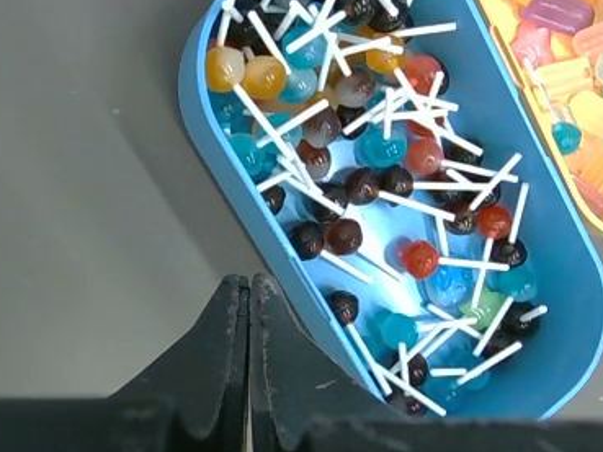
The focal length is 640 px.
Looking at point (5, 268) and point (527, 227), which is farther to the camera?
point (527, 227)

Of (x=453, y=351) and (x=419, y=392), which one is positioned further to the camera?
(x=453, y=351)

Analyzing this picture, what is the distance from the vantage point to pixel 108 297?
22.2cm

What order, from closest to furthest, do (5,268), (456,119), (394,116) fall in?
(5,268) < (394,116) < (456,119)

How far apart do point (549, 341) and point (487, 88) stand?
106 mm

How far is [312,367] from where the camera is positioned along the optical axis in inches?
3.63

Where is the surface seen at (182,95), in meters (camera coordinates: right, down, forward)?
(-0.039, -0.043, 0.207)

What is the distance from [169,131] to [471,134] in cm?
11.6

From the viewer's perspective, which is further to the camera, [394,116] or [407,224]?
[407,224]

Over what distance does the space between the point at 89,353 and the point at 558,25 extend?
0.23 metres

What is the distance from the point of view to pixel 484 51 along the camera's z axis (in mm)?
225

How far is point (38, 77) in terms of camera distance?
208 millimetres

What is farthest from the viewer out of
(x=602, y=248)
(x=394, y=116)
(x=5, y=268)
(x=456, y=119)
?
(x=602, y=248)

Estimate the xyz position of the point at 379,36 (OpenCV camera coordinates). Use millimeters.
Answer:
(28, -68, 229)

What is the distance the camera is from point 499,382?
0.865 feet

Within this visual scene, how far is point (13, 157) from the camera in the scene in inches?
8.15

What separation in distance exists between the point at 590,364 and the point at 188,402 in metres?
0.21

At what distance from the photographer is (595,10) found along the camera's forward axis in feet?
0.90

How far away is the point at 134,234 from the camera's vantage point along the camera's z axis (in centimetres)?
22.4

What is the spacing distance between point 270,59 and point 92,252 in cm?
9.1

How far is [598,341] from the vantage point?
9.80 inches

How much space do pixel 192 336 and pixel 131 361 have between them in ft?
0.44

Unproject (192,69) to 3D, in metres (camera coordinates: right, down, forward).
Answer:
(-0.033, -0.047, 0.190)
